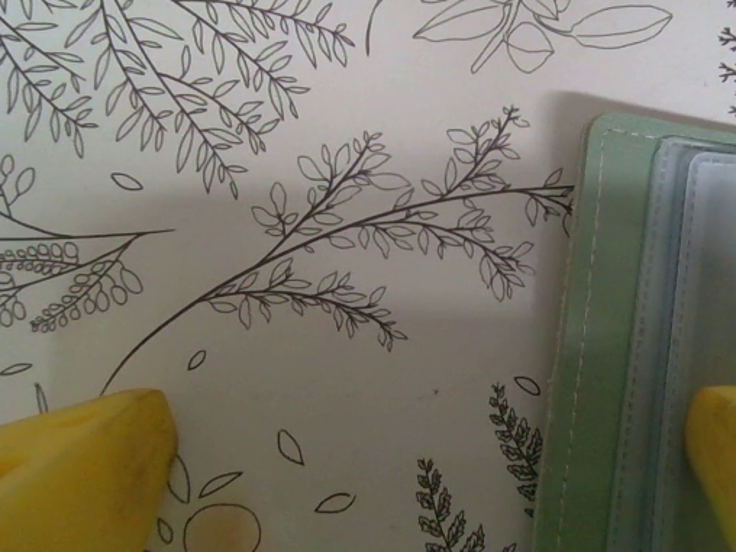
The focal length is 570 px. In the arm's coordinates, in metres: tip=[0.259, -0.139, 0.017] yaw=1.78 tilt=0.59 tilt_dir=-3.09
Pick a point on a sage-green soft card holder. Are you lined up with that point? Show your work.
Sage-green soft card holder: pixel (590, 420)
Going straight down, the gripper lands at: (446, 403)
Error right in the image ≈ 0.025 m
Error up in the image ≈ -0.002 m
Image right, in the arm's axes = (cos(yaw), sin(yaw)) = (cos(1.78), sin(1.78)) = (-0.208, 0.978)
Image up, in the arm's axes = (-sin(yaw), cos(yaw)) = (-0.978, -0.208)
Move = error right * image right + error up * image up = 0.025 * (-0.208, 0.978) + (-0.002) * (-0.978, -0.208) = (-0.003, 0.025) m
New position = tip + move = (0.259, -0.139) + (-0.003, 0.025) = (0.256, -0.114) m
Distance to move = sqrt((-0.003)^2 + 0.025^2) = 0.025 m
Lined up (within 0.02 m)? 0.025 >= 0.02, so no
